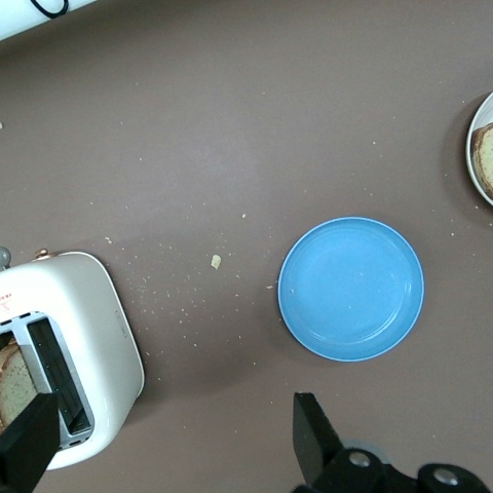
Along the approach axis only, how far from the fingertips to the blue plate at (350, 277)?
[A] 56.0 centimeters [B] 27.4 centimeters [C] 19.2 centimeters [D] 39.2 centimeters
[D]
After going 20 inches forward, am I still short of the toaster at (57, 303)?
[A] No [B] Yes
[A]
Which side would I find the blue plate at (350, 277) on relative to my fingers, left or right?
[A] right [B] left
[A]
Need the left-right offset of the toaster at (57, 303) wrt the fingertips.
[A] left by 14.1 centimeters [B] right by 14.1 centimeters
[A]
